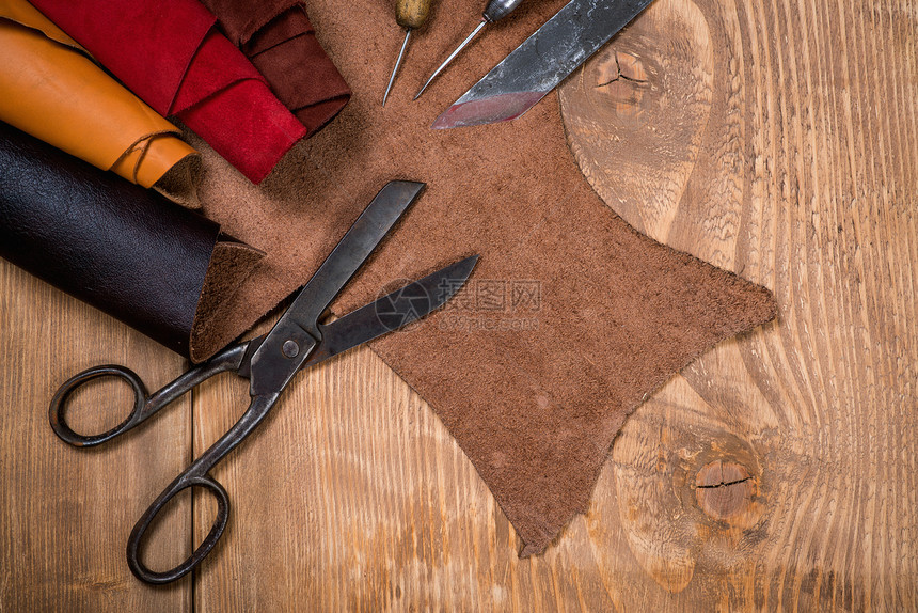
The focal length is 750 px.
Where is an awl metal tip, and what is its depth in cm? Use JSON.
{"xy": [453, 56], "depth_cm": 41.0}
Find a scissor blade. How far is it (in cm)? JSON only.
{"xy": [380, 313], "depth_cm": 39.9}
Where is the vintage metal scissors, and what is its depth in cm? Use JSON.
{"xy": [277, 361], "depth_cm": 39.6}
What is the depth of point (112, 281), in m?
0.38
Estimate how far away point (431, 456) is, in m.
0.42
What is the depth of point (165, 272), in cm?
37.8
